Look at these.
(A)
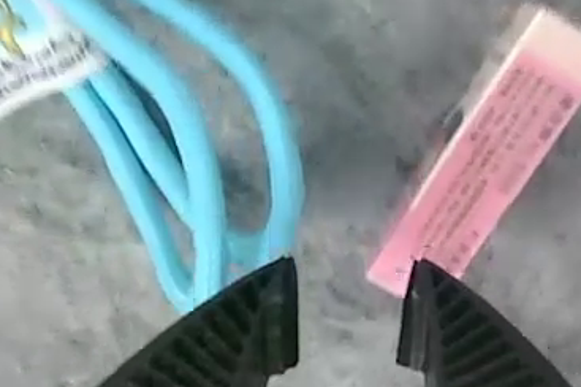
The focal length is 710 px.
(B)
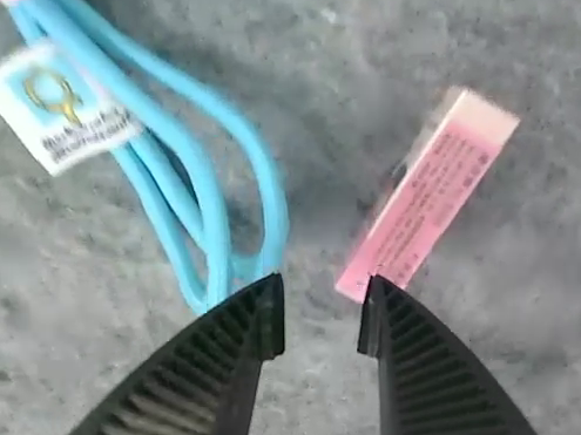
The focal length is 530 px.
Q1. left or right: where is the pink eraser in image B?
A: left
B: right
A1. B

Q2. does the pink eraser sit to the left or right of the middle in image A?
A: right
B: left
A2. A

